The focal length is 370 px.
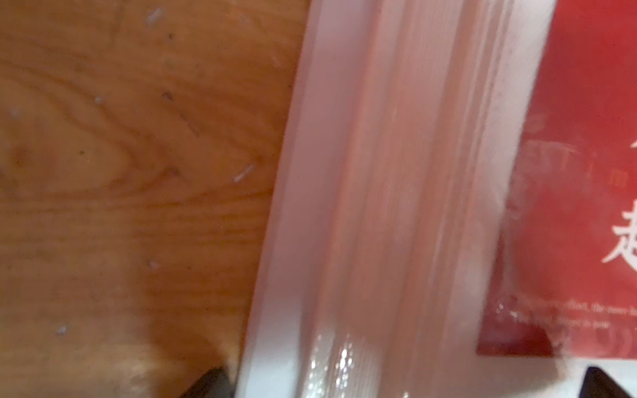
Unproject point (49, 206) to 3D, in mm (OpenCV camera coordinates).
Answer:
(-55, 1, 93)

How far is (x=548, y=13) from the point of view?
8.6cm

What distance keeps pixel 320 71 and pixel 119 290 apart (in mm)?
66

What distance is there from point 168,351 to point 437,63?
0.309 ft

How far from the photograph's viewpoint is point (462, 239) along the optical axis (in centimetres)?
9.6

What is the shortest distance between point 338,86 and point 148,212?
0.05 metres

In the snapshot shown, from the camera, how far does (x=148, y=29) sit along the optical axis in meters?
0.09

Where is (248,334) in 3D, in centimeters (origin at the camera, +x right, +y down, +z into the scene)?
(-1.6, 3.2, 10.2)

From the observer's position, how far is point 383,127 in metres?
0.09

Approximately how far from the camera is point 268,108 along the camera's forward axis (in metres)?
0.09

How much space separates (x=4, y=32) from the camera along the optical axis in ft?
0.28

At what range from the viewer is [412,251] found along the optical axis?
0.10 meters

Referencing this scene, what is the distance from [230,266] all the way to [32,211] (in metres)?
0.04

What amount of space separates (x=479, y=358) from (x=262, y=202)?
7.2cm

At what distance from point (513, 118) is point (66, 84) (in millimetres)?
102

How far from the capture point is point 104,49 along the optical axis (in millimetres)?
88

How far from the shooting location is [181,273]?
9.8 cm

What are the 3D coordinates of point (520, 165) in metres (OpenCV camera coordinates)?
(0.055, -0.009, 0.092)
